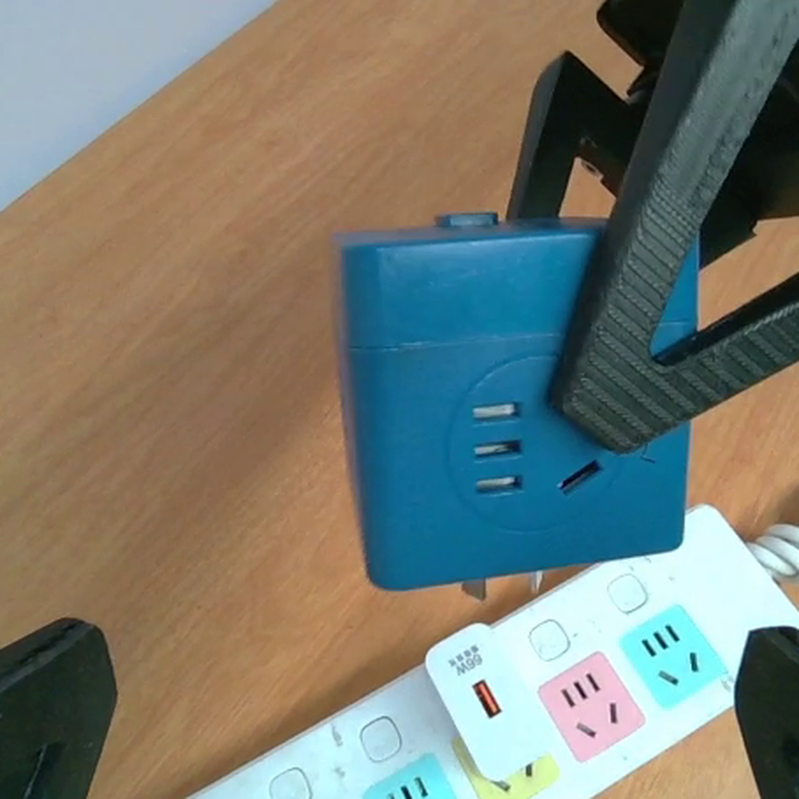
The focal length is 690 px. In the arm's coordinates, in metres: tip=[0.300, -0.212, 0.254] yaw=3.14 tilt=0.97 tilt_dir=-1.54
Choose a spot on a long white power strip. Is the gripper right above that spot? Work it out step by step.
Long white power strip: at (627, 652)
Going straight down, the gripper lands at: (454, 757)
Offset right in the picture ≈ 0.076 m
Offset up in the picture ≈ 0.042 m
Picture right, in the arm's axes = (cos(yaw), sin(yaw)) = (cos(3.14), sin(3.14)) = (-1.000, 0.002)
Picture up, in the arm's axes = (-sin(yaw), cos(yaw)) = (-0.002, -1.000)
Move = offset right * picture right + offset up * picture up = 0.076 * (-1.000, 0.002) + 0.042 * (-0.002, -1.000) = (-0.076, -0.042) m
Goal = tip + move = (0.300, -0.212) + (-0.076, -0.042) = (0.224, -0.254) m
Length of the move = sqrt((-0.076)^2 + (-0.042)^2) = 0.087 m
Lined up (within 0.02 m)? 0.087 >= 0.02, so no
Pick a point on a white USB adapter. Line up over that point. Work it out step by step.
White USB adapter: at (498, 713)
Going straight down, the gripper lands at: (454, 757)
Offset right in the picture ≈ 0.017 m
Offset up in the picture ≈ 0.011 m
Picture right, in the arm's axes = (cos(yaw), sin(yaw)) = (cos(3.14), sin(3.14)) = (-1.000, 0.002)
Picture up, in the arm's axes = (-sin(yaw), cos(yaw)) = (-0.002, -1.000)
Move = offset right * picture right + offset up * picture up = 0.017 * (-1.000, 0.002) + 0.011 * (-0.002, -1.000) = (-0.017, -0.011) m
Goal = tip + move = (0.300, -0.212) + (-0.017, -0.011) = (0.283, -0.223) m
Length of the move = sqrt((-0.017)^2 + (-0.011)^2) = 0.02025 m
Already lined up (within 0.02 m)? 0.02025 >= 0.02, so no
